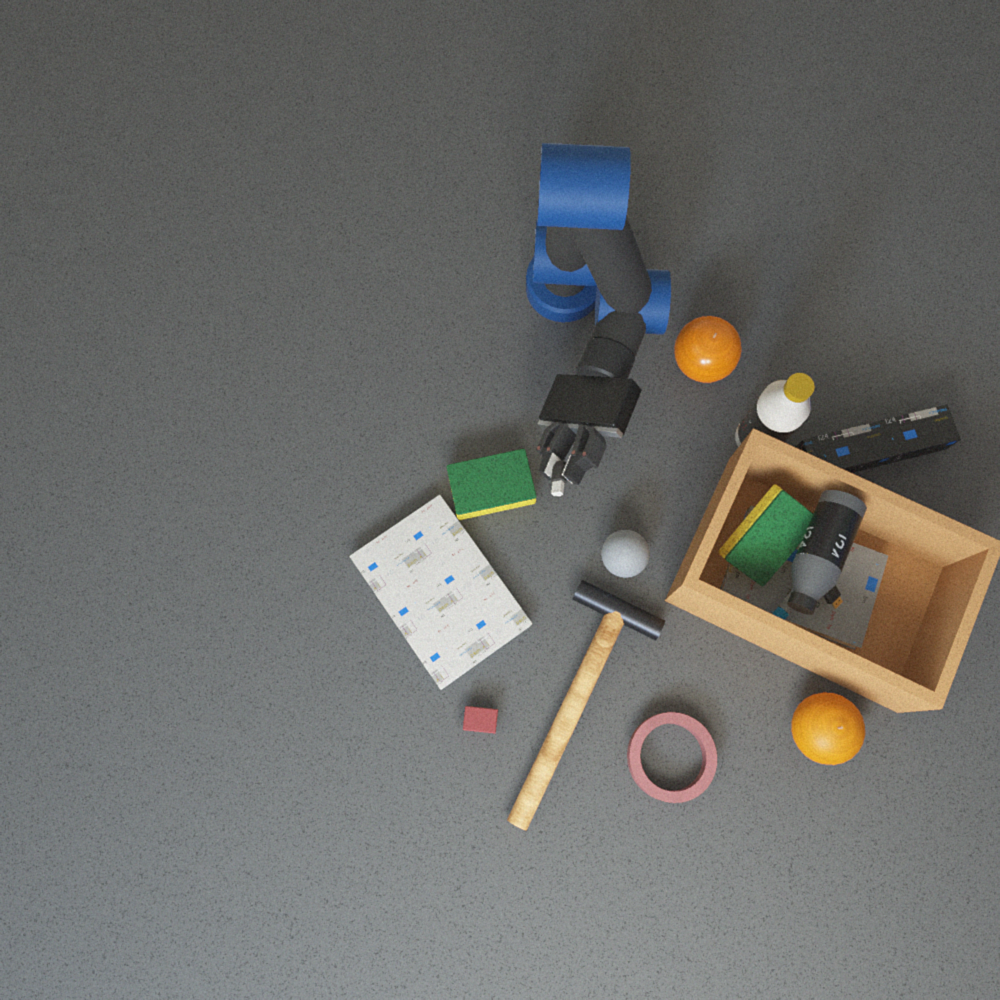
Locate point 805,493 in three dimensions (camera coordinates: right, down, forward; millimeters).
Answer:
(369, -8, 1181)

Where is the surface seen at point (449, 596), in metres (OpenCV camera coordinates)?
(-0.060, 0.115, 1.170)

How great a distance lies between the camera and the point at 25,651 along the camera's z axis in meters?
1.172

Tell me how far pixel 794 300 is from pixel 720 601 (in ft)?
1.491

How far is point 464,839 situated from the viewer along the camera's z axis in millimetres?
1119

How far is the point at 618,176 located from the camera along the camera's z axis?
0.899 m

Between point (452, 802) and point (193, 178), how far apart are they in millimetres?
887

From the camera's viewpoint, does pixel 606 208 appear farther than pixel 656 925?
No

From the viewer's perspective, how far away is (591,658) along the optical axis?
1.145 meters

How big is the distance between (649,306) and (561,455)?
0.203m

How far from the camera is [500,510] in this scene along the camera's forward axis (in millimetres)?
1208

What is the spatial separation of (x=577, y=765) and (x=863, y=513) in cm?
43.4

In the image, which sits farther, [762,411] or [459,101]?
[459,101]

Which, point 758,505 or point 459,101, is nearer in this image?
point 758,505

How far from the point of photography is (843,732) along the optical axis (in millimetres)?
1076

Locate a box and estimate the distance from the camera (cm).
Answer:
(885, 440), 119.1 cm

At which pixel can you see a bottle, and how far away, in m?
(824, 548), 1.071 m

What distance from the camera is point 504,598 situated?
116.9 cm

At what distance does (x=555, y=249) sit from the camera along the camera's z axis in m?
1.092
